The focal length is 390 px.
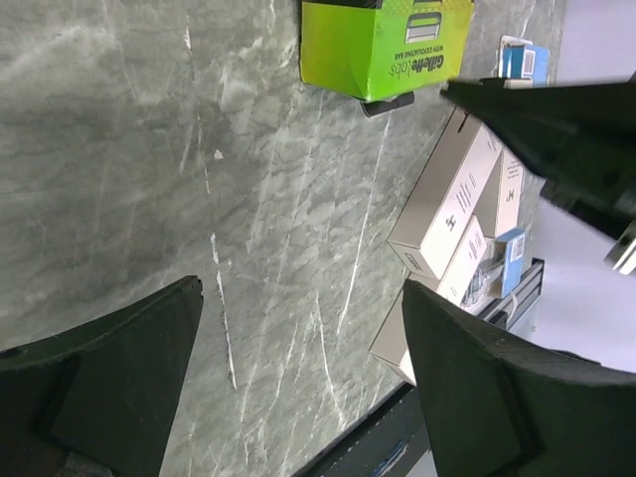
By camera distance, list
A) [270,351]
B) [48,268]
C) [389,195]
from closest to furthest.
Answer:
[48,268]
[270,351]
[389,195]

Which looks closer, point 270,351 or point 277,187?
point 277,187

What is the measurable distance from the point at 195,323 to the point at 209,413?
0.123 metres

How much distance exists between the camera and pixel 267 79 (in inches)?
8.65

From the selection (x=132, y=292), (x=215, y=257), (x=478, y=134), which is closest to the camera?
(x=132, y=292)

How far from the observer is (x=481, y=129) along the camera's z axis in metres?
0.351

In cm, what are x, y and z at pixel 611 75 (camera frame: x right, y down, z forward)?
(43.9, -24.7, 57.3)

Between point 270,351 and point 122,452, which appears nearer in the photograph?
point 122,452

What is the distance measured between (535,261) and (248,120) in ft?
2.221

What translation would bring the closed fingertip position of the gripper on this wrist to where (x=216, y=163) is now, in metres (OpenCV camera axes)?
(-0.048, -0.059, 0.058)

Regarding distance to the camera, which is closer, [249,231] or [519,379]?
[519,379]

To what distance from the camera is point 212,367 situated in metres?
0.232

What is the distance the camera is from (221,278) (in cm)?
22.4

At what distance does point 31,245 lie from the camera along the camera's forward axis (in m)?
0.156

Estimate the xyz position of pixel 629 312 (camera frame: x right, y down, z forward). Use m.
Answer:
(0.526, 0.120, 0.646)

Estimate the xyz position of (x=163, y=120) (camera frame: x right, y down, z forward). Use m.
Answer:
(-0.073, -0.057, 0.183)

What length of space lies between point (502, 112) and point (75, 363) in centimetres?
20.1

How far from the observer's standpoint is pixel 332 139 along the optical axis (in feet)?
0.872

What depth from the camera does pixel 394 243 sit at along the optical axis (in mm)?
336

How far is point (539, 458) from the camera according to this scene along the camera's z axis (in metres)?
0.062

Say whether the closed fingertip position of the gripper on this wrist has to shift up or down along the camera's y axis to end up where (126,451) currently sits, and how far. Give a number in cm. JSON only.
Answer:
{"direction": "down", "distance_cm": 3.3}

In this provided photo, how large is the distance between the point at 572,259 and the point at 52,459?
2.599 feet

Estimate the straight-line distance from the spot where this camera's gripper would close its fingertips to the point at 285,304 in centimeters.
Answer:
12.0

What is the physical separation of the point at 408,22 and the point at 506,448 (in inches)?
8.08

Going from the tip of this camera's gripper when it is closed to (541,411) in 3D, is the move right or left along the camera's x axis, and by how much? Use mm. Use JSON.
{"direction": "right", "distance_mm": 39}

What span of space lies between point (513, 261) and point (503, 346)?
499 mm

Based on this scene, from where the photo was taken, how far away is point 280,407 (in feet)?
0.925
